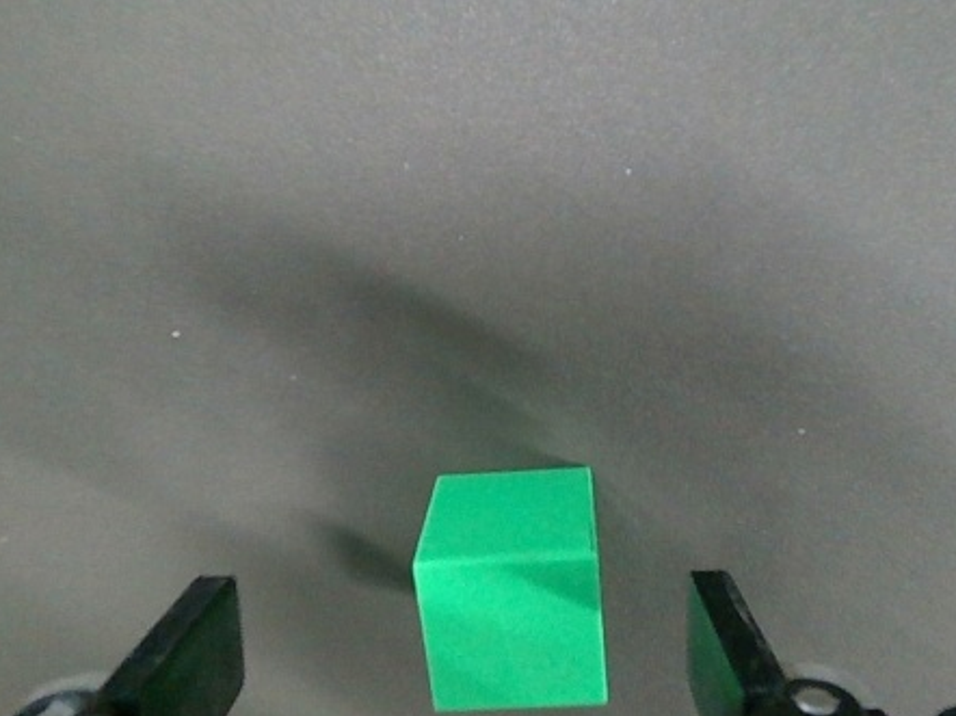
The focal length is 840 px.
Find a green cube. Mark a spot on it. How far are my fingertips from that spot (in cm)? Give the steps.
Where the fingertips would meet: pixel (466, 635), depth ≈ 16.4 cm
Green cube: pixel (515, 591), depth ≈ 16.0 cm
Ahead = object depth − fingertip depth = 16.0 − 16.4 = -0.4 cm
Right of the fingertips ≈ 1.0 cm
Down from the fingertips ≈ -1.0 cm
Distance = √(ahead² + right² + down²) = √((-0.4)² + 1.0² + (-1.0)²) = 1.5 cm
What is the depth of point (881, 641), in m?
0.20
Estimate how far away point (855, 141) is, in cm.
16.2
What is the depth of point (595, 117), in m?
0.16
